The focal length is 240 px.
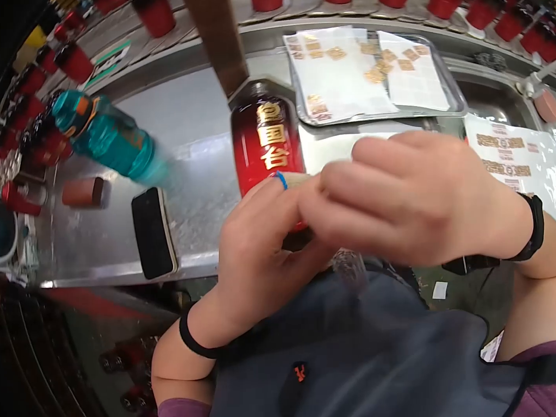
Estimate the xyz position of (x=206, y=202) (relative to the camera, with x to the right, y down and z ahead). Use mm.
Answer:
(-119, -10, 390)

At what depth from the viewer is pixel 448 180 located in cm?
9.1

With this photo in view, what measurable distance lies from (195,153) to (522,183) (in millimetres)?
683

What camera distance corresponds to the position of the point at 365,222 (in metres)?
0.103

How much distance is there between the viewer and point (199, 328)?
212 millimetres

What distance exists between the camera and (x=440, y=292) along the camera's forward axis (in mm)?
899

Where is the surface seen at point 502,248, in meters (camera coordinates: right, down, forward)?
(0.159, 0.028, 0.115)

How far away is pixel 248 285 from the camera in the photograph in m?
0.163

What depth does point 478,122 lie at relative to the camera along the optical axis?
348 millimetres

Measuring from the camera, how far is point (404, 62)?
1.309 ft

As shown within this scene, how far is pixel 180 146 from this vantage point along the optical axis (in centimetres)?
41.4

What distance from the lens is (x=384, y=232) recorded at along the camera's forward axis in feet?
0.332

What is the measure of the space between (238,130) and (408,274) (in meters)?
0.415

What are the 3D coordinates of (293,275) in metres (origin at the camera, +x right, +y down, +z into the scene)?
(0.010, 0.048, 0.167)
